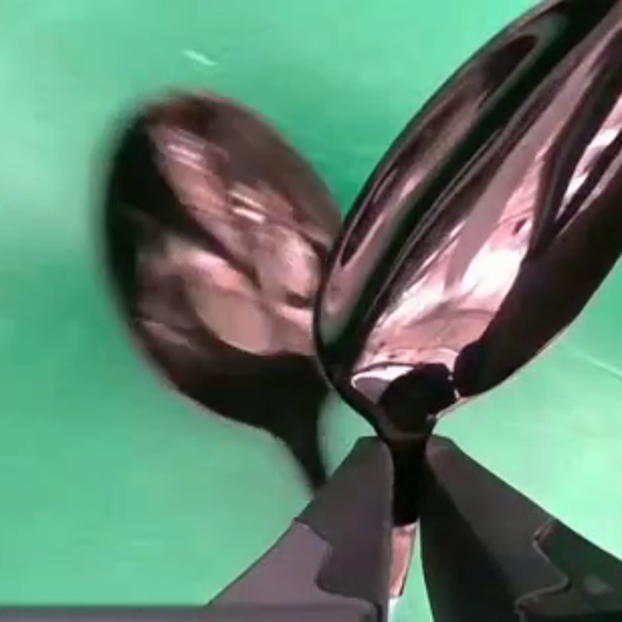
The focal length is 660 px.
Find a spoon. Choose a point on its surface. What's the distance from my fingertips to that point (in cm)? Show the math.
Where the fingertips would meet: at (417, 470), depth ≈ 10.9 cm
Spoon: at (221, 209), depth ≈ 10.6 cm
Ahead = object depth - fingertip depth = 10.6 - 10.9 = -0.3 cm
Right of the fingertips ≈ -3.2 cm
Down from the fingertips ≈ -4.2 cm
Total distance = √(ahead² + right² + down²) = √((-0.3)² + (-3.2)² + (-4.2)²) = 5.3 cm
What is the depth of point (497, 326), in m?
0.095
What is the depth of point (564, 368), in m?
0.139
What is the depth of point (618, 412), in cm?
14.4
